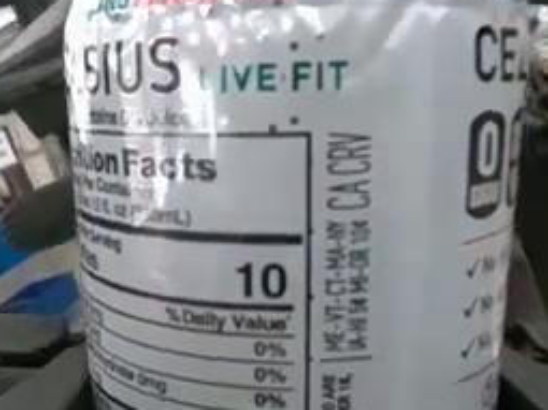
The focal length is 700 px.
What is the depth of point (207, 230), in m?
0.073
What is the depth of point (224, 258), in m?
0.074
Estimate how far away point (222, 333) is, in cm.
7.5
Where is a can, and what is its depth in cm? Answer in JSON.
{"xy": [299, 39], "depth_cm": 6.7}
